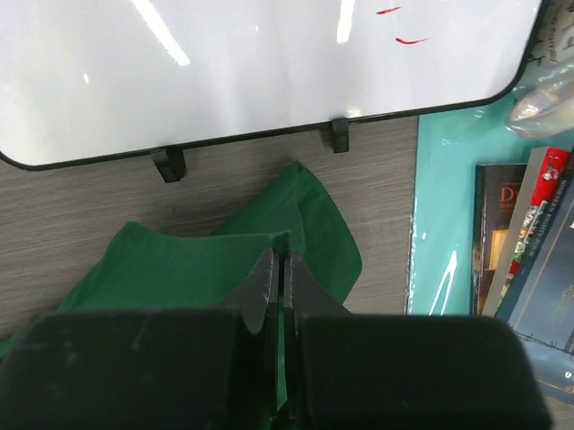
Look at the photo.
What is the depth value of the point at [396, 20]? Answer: That's 9.2 inches.
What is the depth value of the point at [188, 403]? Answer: That's 1.2 inches.
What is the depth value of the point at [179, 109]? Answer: That's 10.6 inches.
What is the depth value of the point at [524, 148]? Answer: That's 12.4 inches.
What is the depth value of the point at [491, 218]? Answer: That's 12.1 inches.
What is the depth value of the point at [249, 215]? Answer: That's 12.0 inches.
